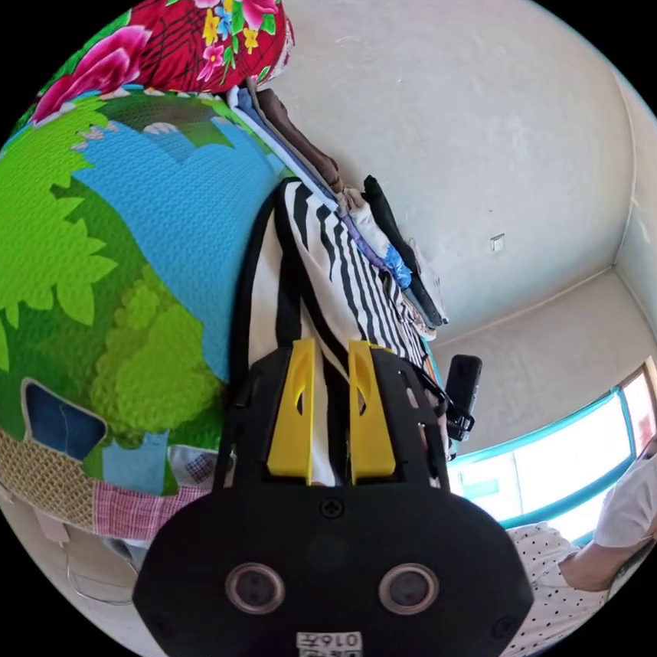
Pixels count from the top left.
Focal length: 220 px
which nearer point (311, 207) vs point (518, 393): Point (311, 207).
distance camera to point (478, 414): 196.4 cm.
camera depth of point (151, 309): 11.8 cm.
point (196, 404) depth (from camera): 12.5 cm.
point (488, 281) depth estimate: 162.9 cm.
